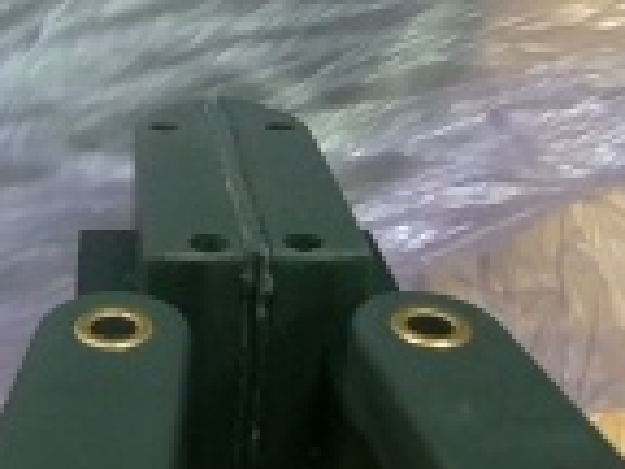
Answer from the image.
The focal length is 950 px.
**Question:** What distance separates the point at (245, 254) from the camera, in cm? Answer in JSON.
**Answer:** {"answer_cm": 8.5}

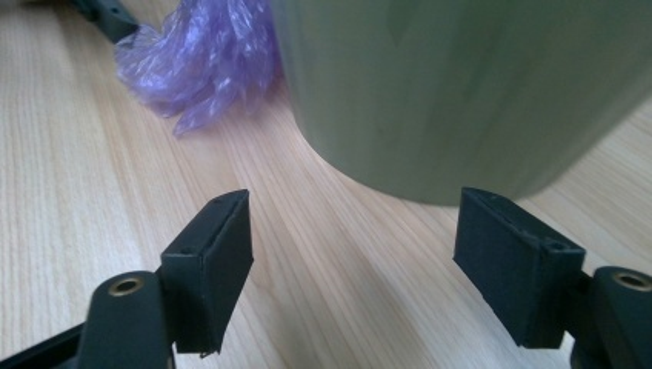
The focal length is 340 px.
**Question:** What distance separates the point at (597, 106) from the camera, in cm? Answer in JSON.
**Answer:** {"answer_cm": 10.8}

